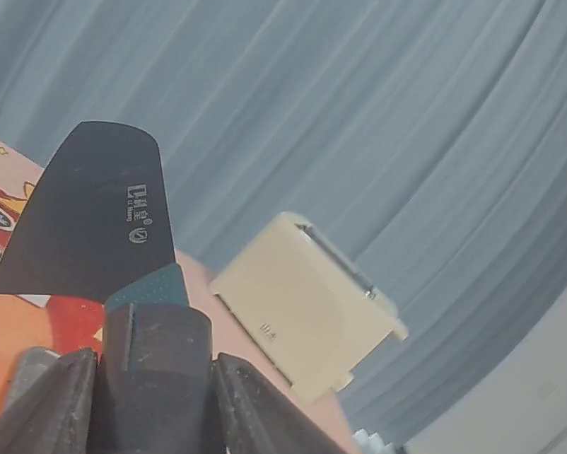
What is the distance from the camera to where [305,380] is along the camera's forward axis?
503 mm

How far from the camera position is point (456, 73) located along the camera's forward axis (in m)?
1.15

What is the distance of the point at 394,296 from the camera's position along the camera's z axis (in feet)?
5.14

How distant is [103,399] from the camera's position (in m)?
0.07

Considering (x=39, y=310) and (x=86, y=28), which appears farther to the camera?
(x=86, y=28)

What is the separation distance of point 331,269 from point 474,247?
4.306ft

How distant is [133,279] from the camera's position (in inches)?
3.97

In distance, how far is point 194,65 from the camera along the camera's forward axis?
889mm

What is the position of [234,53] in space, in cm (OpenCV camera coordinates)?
(-11.2, -45.7, 90.4)

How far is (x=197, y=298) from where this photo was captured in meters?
0.50

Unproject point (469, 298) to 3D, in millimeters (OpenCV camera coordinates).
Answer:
(888, 347, 1761)

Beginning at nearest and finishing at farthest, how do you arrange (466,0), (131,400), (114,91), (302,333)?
(131,400) → (302,333) → (114,91) → (466,0)

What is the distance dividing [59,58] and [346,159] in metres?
0.90

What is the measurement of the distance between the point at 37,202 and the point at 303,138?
3.409 feet

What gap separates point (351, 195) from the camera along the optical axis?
4.104 feet

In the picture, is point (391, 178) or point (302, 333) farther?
point (391, 178)

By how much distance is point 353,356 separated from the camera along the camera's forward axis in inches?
19.31

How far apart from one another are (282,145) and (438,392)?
184.5 centimetres

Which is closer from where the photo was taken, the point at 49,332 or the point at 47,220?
the point at 47,220

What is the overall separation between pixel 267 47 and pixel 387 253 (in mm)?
872

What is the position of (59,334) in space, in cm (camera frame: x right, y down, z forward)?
(-18.3, 9.9, 27.3)

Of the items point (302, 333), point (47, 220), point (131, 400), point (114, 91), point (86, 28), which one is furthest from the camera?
point (114, 91)

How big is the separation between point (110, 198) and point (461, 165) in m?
1.42
